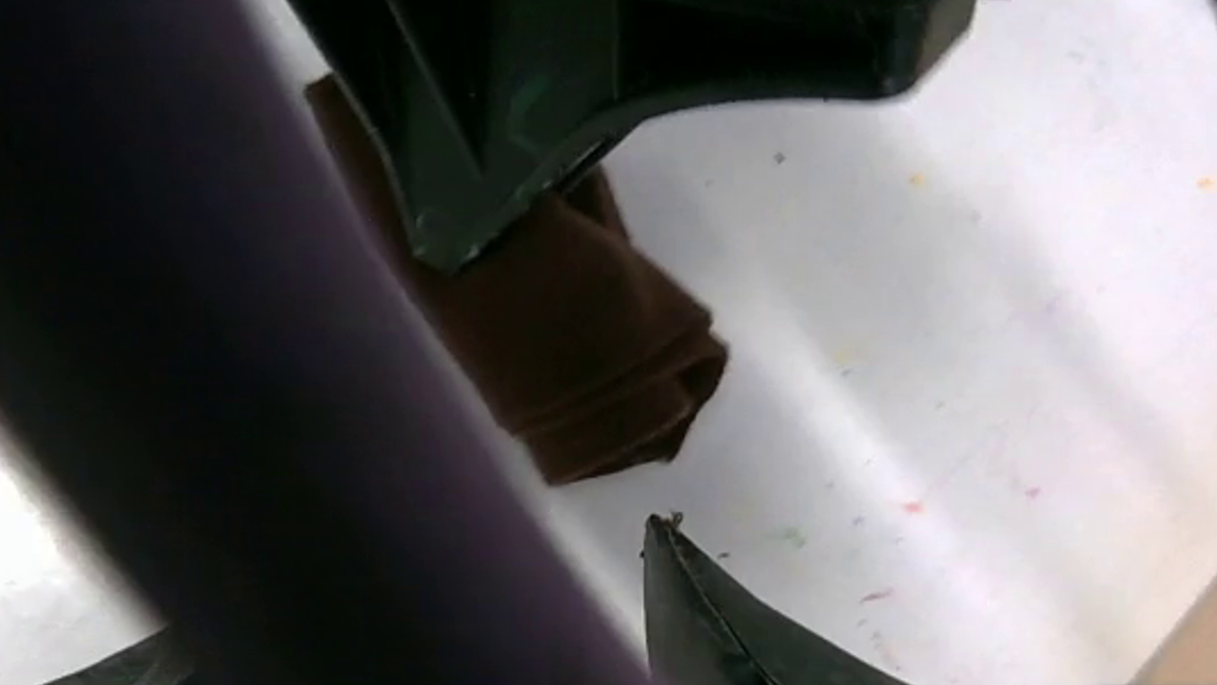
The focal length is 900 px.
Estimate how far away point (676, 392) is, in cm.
19.2
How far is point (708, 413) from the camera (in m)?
0.234
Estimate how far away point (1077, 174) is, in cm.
26.8
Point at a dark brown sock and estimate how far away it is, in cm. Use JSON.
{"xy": [592, 358], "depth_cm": 18.5}
